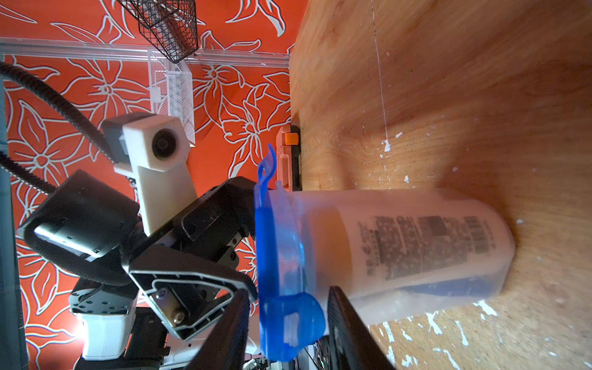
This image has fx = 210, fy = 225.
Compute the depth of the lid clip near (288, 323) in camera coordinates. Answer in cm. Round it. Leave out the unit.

9

